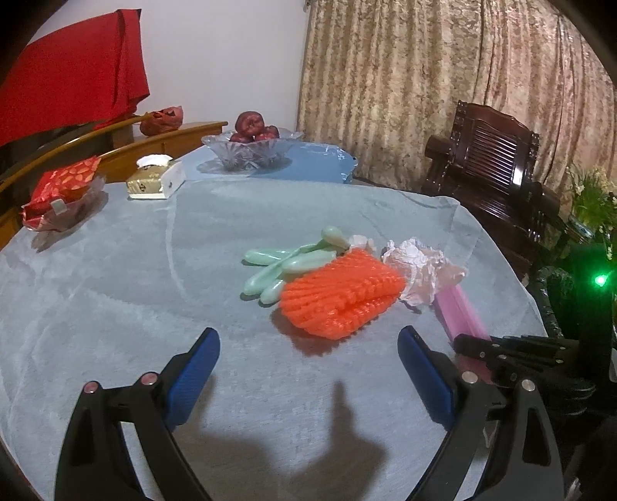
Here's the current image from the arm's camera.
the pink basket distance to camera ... pink basket not found
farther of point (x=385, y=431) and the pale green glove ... the pale green glove
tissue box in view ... 1
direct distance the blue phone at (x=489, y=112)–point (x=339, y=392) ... not found
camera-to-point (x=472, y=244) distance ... 30.8 cm
